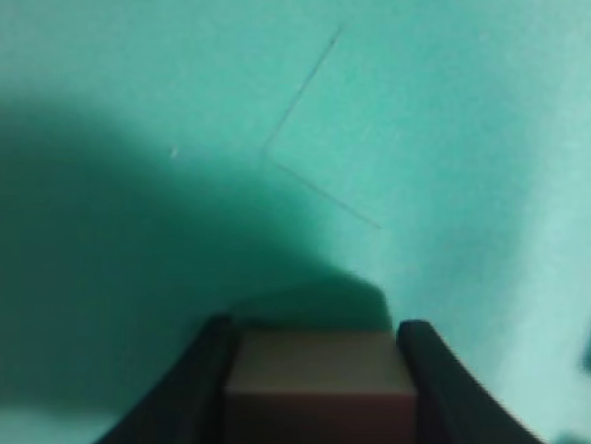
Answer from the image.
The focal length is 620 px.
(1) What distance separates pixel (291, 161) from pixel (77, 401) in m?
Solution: ~0.065 m
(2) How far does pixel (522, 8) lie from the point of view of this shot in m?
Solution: ~0.115 m
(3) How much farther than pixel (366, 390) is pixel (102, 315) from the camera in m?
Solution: ~0.027 m
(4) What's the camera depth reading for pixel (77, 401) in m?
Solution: ~0.129 m
